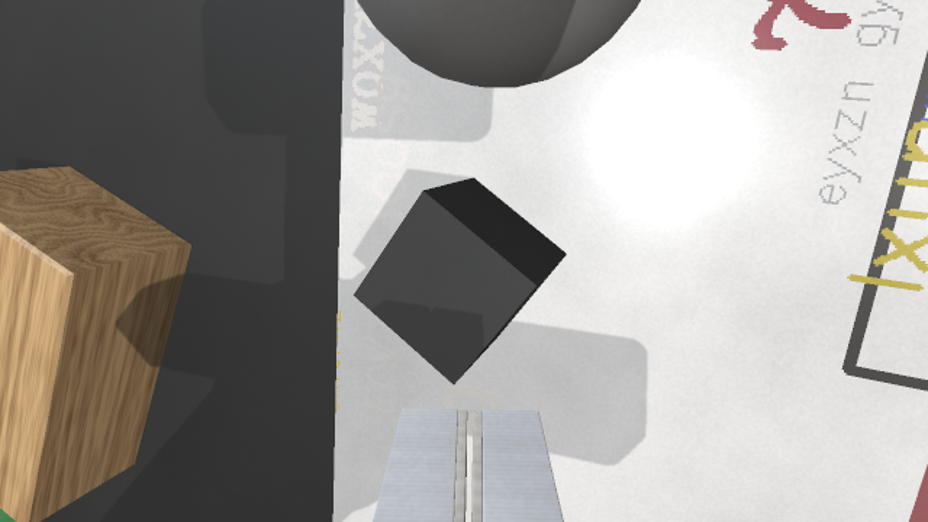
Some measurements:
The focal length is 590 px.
Relative to the gripper, is the block near <77, 334> on the left? Yep
Find the gripper displacement, left-right and up-down in the camera view, that aligns it with the block near <457, 274>. Give it in millimetres. left by 3 and up by 4
What's the move from fingertips to the surface at <532, 150>, per gripper axis? Give it in millimetres. right by 14, up by 18 and forward by 71
What's the left-right and up-down distance between where the gripper is pointing and the surface at <702, 222>? Give it in millimetres. right by 50 and up by 9
how much further forward from fingertips to the block near <457, 274>
Give it in millimetres. Leave out the unit. 40
Ignoring left-right and up-down, how far ahead of the fingers along the tool axis is the block near <77, 334>? Give it in millimetres. Leave out the unit. 63
